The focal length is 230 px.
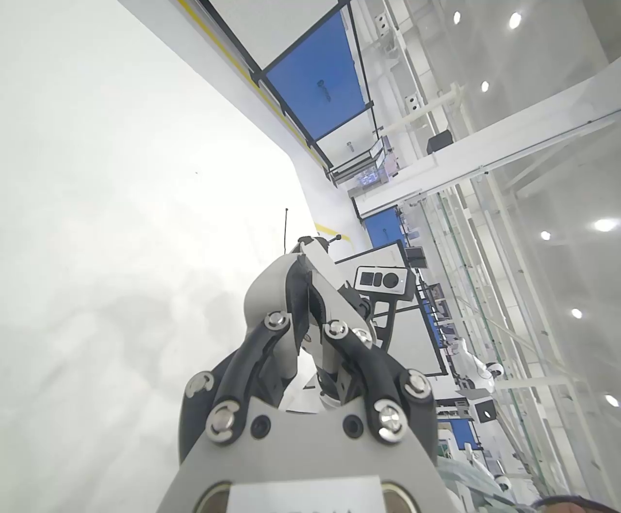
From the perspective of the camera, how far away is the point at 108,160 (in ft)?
0.692

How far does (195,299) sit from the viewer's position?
248 millimetres

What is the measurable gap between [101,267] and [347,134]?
334.3 centimetres

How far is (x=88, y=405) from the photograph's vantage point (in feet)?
0.484

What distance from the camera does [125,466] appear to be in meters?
0.152

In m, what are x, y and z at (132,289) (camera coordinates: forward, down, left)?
(0.196, 0.017, 0.159)

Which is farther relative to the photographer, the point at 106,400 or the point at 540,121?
the point at 540,121

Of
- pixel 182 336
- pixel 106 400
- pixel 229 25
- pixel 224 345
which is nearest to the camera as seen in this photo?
pixel 106 400

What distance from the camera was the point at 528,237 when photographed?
12.790 feet

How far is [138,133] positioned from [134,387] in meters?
0.267

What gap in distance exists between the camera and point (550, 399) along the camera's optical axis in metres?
3.898

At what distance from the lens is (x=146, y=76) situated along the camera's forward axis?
0.281m

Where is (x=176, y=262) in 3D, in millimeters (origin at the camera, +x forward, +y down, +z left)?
(242, -9, 146)

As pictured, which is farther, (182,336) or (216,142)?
(216,142)

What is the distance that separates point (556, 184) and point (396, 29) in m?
3.789

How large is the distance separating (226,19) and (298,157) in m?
1.159

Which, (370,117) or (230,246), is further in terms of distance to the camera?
(370,117)

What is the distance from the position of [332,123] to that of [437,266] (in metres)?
3.571

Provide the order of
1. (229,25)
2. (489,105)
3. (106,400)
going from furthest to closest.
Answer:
(489,105) > (229,25) > (106,400)

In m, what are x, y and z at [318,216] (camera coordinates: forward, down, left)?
(2.427, -0.606, -0.125)

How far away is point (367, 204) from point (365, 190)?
261 millimetres

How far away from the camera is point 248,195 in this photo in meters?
0.410

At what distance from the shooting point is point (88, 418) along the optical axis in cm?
14.5
